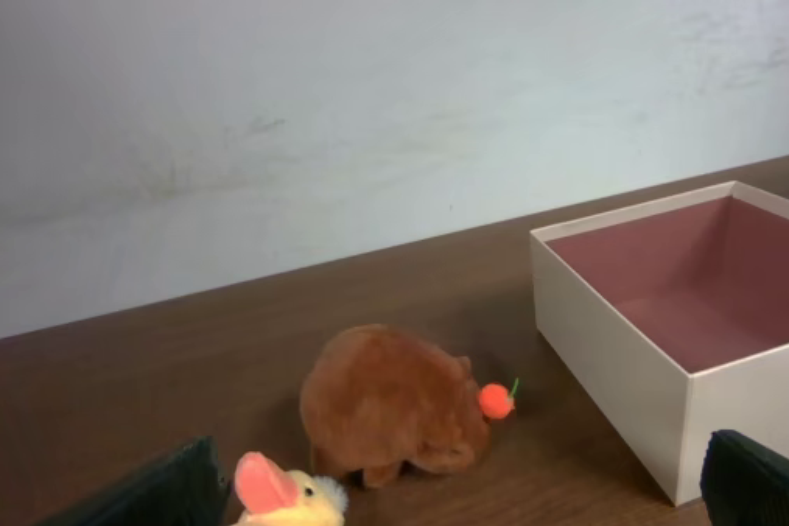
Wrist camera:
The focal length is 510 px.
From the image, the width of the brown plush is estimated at 4.1 inches.
